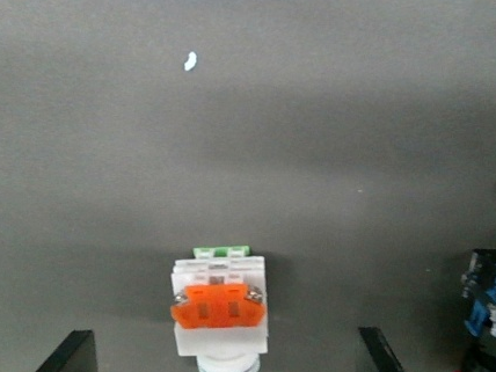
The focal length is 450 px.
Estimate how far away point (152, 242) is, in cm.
19.8
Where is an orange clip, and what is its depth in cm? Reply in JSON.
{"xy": [212, 305], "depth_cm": 17.9}
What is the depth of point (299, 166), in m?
0.183
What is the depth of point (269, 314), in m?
0.215
